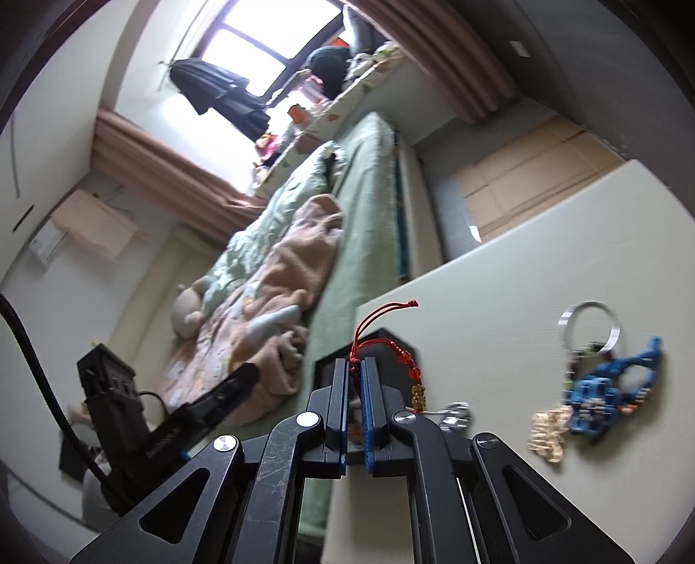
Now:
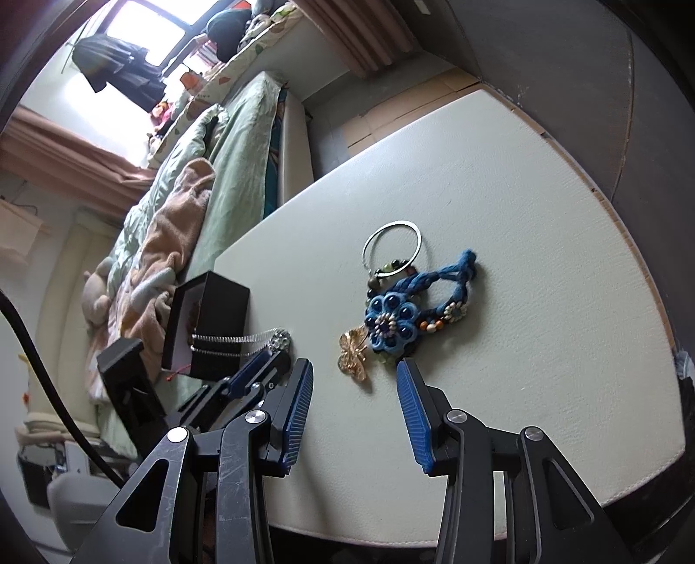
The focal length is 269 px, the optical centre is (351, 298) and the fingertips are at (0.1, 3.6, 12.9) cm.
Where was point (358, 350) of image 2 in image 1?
[557, 432]
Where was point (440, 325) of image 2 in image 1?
[635, 409]
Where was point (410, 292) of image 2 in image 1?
[612, 377]
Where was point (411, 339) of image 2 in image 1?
[609, 422]
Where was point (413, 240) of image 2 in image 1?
[607, 322]
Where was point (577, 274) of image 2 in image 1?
out of view
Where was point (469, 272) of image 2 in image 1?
[657, 358]
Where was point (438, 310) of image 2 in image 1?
[632, 394]
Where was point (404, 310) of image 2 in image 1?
[610, 395]
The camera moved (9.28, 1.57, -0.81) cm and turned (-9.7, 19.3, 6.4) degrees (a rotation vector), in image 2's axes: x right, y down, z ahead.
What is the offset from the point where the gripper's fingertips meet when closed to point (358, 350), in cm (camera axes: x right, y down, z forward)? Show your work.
Same point in image 1: (557, 432)
Lens distortion: too large to triangulate
Estimated depth ≈ 19.1 cm
Right of the camera = (x − centre x) × depth ÷ focal length = (358 − 351) × 19.1 ÷ 269 = 0.5 cm
Down from the camera = (y − centre y) × depth ÷ focal length = (350 − 298) × 19.1 ÷ 269 = 3.7 cm
From the fingertips = (right, down, depth) − fingertips = (0.5, 3.7, 19.1) − (0.1, 3.6, 12.9) = (0.4, 0.1, 6.2) cm
If I closed now, would that point be between the fingertips? no
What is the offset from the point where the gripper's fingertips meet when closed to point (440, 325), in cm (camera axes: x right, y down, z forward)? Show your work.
Same point in image 1: (635, 409)
Lens distortion: too large to triangulate
Estimated depth ≈ 15.6 cm
Right of the camera ≈ 5.4 cm
Down from the camera ≈ 1.6 cm
From the fingertips = (right, down, depth) − fingertips = (5.4, 1.6, 15.6) − (0.1, 3.6, 12.9) = (5.3, -2.0, 2.7) cm
If I closed now, would that point be between the fingertips? no
